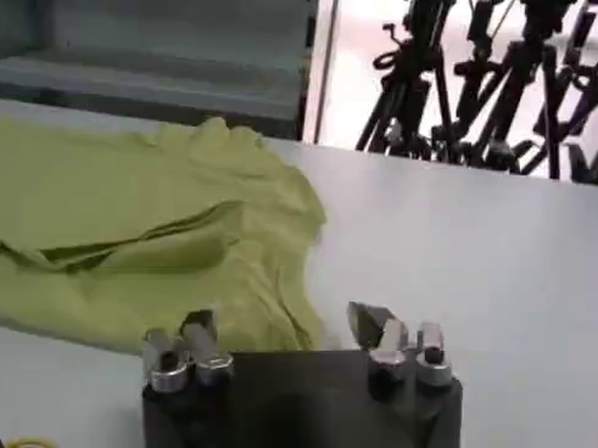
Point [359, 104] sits 52 in from the camera.
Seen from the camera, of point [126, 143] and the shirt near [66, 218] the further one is point [126, 143].
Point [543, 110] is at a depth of 43 in.
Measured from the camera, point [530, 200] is 18 in away.
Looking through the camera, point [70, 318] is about 9 in away.
